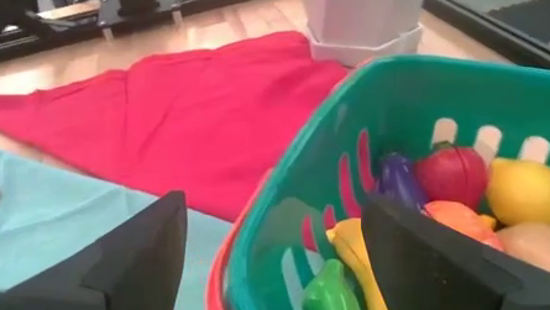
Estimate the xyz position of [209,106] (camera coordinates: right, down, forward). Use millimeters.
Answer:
(-68, -49, 405)

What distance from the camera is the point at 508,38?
1.376 ft

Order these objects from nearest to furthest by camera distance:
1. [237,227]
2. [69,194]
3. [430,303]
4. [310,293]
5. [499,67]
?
[430,303], [237,227], [310,293], [499,67], [69,194]

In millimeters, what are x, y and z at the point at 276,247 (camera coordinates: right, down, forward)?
(0, 44, 193)

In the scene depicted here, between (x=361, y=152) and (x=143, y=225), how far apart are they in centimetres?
21.1

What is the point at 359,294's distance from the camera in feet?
0.69

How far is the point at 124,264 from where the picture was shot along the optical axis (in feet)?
0.21

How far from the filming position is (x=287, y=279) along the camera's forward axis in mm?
203

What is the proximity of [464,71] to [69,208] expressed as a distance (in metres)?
0.31

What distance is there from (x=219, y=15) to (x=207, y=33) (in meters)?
0.06

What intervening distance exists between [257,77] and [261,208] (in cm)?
27.8

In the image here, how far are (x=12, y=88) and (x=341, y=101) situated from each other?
0.47 meters

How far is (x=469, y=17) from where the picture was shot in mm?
463

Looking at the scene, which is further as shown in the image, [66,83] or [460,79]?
[66,83]

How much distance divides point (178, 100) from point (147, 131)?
0.176 ft

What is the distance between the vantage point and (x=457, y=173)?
261 millimetres

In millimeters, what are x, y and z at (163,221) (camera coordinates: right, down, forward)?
(-24, 14, 83)

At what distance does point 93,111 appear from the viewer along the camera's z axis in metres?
0.42

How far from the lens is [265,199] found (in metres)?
0.18

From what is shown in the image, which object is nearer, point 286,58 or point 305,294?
point 305,294

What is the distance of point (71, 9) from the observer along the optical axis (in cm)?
68.6

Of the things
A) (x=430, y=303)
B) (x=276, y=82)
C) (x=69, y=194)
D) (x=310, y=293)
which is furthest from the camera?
(x=276, y=82)

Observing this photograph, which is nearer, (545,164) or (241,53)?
(545,164)
